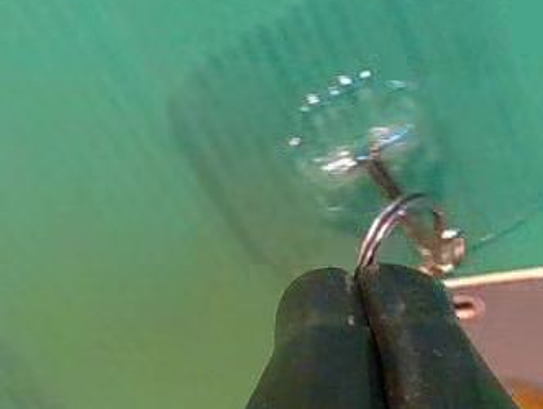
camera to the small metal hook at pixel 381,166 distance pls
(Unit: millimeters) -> 114 mm
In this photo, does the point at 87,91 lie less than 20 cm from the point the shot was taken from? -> yes
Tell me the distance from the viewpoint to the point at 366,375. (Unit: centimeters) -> 7.0 cm
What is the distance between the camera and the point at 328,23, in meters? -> 0.104 m
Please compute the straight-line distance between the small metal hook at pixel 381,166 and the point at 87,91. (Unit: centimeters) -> 4.9 cm
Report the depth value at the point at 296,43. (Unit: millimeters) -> 105 mm
